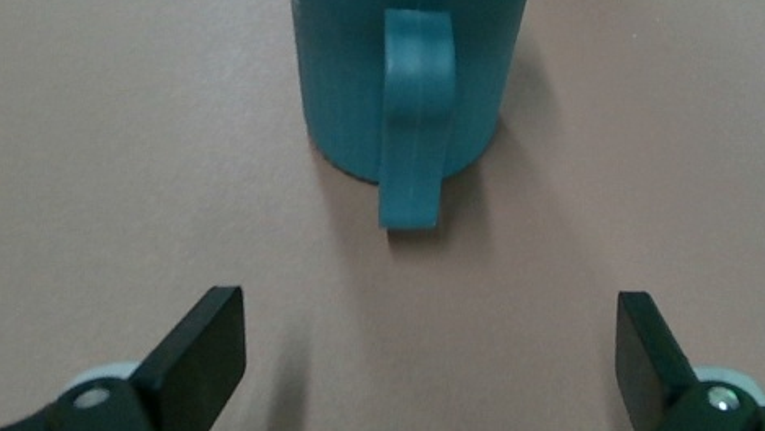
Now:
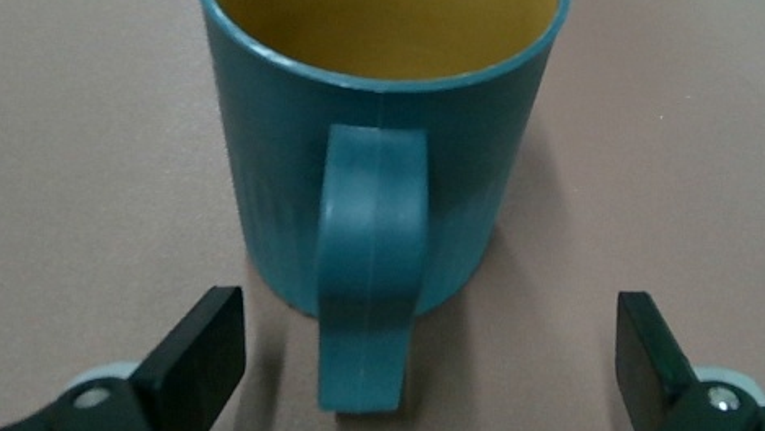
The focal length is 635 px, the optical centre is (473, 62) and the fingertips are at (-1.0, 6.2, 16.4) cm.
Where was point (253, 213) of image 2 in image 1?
[320, 94]
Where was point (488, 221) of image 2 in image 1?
[495, 101]
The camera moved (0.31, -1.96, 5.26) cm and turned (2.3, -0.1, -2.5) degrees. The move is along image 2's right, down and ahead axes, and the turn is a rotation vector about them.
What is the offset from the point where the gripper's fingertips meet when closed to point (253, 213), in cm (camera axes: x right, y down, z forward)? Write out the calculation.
Match in image 1: (320, 94)
Lens distortion: small
Corrected for the turn = (320, 94) rotated by (-2.3, 0.1, 2.5) degrees = (319, 113)
Shift in y = 113 - 213 = -100 px
Pixels from centre = 113 - 62 = 51 px
Depth = (focal length · move down - pixels from centre · move ahead) / shift = (635 · (-1.96) - 51 · 5.26) / (-100) = (-1244.6 - 268.26) / (-100) = -1512.86 / (-100) = 15.1 cm
Right of the camera = (x - centre x) · depth / focal length = (253 - 473) · 15.1 / 635 = -5.2 cm
Down from the camera = (y - centre y) · depth / focal length = (213 - 62) · 15.1 / 635 = 3.6 cm
Offset = (right, down, depth) - fingertips = (-5.2, 3.6, 15.1) - (-1.0, 6.2, 16.4) = (-4.2, -2.6, -1.3) cm
If I closed now, would that point be between the fingertips? no
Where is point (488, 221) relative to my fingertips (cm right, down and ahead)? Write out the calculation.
Match in image 1: (495, 101)
Lens distortion: small
Corrected for the turn = (495, 101) rotated by (-2.3, 0.1, 2.5) degrees = (494, 128)
Shift in y = 128 - 221 = -93 px
Pixels from centre = 128 - 62 = 66 px
Depth = (focal length · move down - pixels from centre · move ahead) / shift = (635 · (-1.96) - 66 · 5.26) / (-93) = (-1244.6 - 347.16) / (-93) = -1591.76 / (-93) = 17.1 cm
Right of the camera = (x - centre x) · depth / focal length = (488 - 473) · 17.1 / 635 = 0.4 cm
Down from the camera = (y - centre y) · depth / focal length = (221 - 62) · 17.1 / 635 = 4.3 cm
Offset = (right, down, depth) - fingertips = (0.4, 4.3, 17.1) - (-1.0, 6.2, 16.4) = (1.4, -1.9, 0.7) cm
If I closed now, would that point be between the fingertips? no
